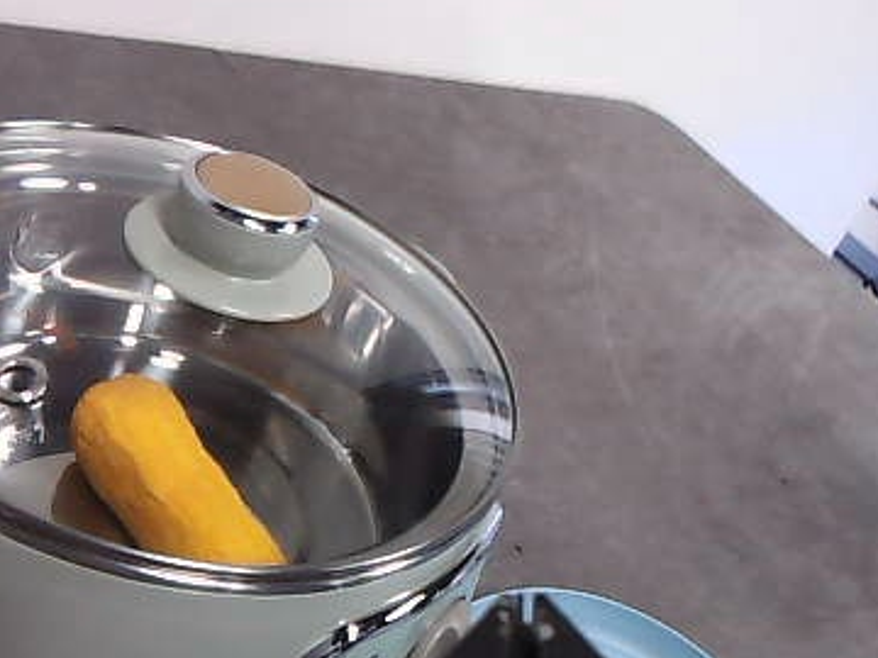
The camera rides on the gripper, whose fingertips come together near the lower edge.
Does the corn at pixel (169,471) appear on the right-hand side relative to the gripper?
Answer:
No
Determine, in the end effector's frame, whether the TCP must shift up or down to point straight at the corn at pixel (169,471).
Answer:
It's down in the gripper's frame.
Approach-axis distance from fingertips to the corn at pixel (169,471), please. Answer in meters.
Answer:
0.243 meters or so.
